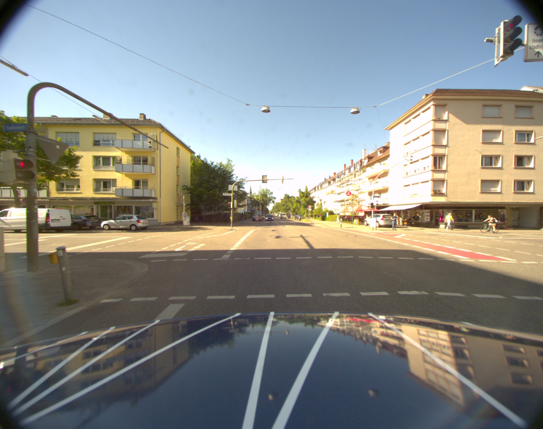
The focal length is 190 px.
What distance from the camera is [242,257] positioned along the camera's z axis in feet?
23.7

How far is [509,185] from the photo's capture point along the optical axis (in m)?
21.3

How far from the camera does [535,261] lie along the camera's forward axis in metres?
7.27

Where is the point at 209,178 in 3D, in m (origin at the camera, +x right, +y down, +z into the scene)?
(-9.44, -5.65, 28.34)

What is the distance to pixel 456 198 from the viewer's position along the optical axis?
21.2m

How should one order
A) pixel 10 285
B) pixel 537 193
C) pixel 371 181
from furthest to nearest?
pixel 371 181, pixel 537 193, pixel 10 285

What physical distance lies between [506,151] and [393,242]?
22.9 m

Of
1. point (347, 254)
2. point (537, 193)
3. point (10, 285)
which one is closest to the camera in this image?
point (10, 285)

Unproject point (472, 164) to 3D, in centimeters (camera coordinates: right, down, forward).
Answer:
(2220, -574, 2118)

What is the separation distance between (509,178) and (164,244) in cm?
3464

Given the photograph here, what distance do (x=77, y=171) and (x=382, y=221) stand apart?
36.7 metres

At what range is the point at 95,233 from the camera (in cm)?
1586

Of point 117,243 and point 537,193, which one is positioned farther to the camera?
point 537,193

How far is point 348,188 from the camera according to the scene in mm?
44160

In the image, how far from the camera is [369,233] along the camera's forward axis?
695 inches

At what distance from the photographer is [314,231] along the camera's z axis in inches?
700

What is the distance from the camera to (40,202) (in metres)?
22.9

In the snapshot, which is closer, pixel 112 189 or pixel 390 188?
pixel 112 189

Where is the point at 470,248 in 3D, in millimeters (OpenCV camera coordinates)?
(10049, 1636, 9670)

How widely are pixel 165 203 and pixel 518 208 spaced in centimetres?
4306

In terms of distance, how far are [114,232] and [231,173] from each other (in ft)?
54.4

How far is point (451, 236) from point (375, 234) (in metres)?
5.68

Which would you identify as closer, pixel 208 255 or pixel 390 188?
pixel 208 255
